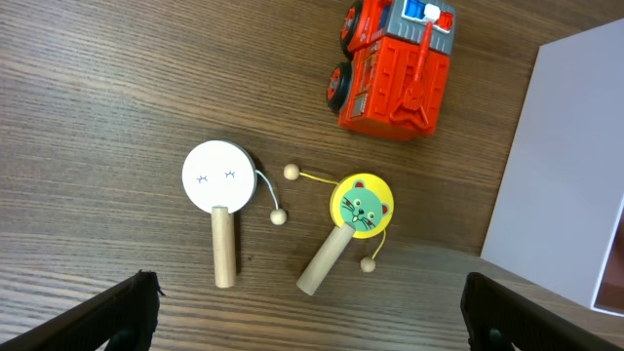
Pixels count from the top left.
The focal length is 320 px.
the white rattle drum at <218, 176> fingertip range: 133 millimetres
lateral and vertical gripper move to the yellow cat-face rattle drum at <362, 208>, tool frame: right 38 millimetres, then down 55 millimetres
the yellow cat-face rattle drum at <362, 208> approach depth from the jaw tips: 135 millimetres
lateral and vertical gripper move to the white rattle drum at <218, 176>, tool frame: left 62 millimetres, then down 20 millimetres
